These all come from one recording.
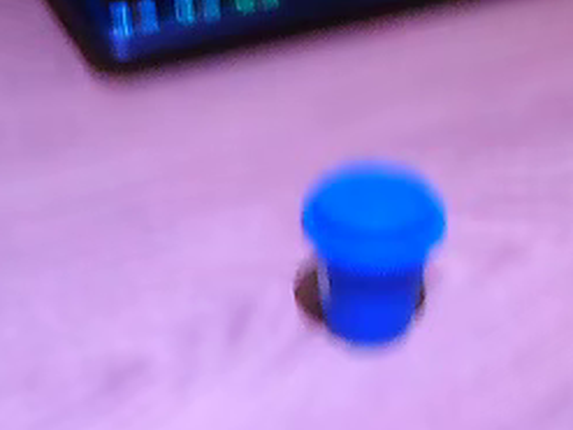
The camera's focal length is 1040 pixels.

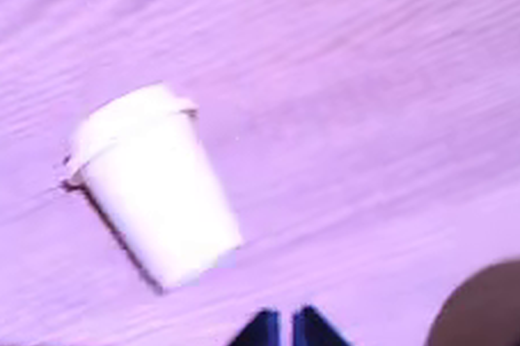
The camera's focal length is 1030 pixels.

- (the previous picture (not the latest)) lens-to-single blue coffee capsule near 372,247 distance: 25.2 centimetres.
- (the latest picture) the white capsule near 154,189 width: 3.0 centimetres.
